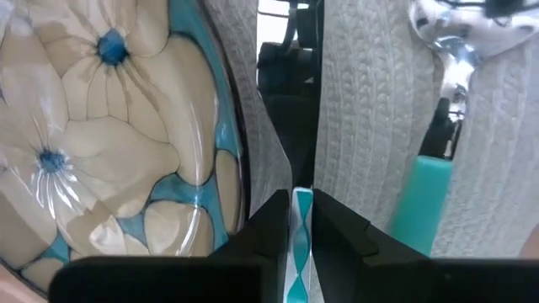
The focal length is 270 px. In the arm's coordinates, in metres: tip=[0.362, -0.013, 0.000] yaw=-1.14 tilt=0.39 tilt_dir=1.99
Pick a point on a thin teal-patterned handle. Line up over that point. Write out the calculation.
Thin teal-patterned handle: pixel (301, 244)
Spot straight below the gripper: (297, 199)
Error right in the image: about 0.009 m
Error up in the image: about -0.003 m
Image right, in the arm's axes = (cos(yaw), sin(yaw)) = (cos(-1.14), sin(-1.14)) = (0.418, -0.909)
Image up, in the arm's axes = (-sin(yaw), cos(yaw)) = (0.909, 0.418)
Move = error right * image right + error up * image up = 0.009 * (0.418, -0.909) + (-0.003) * (0.909, 0.418) = (0.001, -0.009) m
Goal = tip + move = (0.362, -0.013) + (0.001, -0.009) = (0.363, -0.022) m
Distance to move = sqrt(0.001^2 + (-0.009)^2) = 0.009 m
Lined up before moving (within 0.02 m)? 0.009 < 0.02, so yes
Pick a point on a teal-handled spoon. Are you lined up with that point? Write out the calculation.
Teal-handled spoon: pixel (429, 189)
Spot straight below the gripper: (297, 199)
Error right in the image: about 0.045 m
Error up in the image: about 0.014 m
Image right, in the arm's axes = (cos(yaw), sin(yaw)) = (cos(-1.14), sin(-1.14)) = (0.418, -0.909)
Image up, in the arm's axes = (-sin(yaw), cos(yaw)) = (0.909, 0.418)
Move = error right * image right + error up * image up = 0.045 * (0.418, -0.909) + 0.014 * (0.909, 0.418) = (0.032, -0.035) m
Goal = tip + move = (0.362, -0.013) + (0.032, -0.035) = (0.394, -0.048) m
Distance to move = sqrt(0.032^2 + (-0.035)^2) = 0.047 m
Lined up (within 0.02 m)? 0.047 >= 0.02, so no
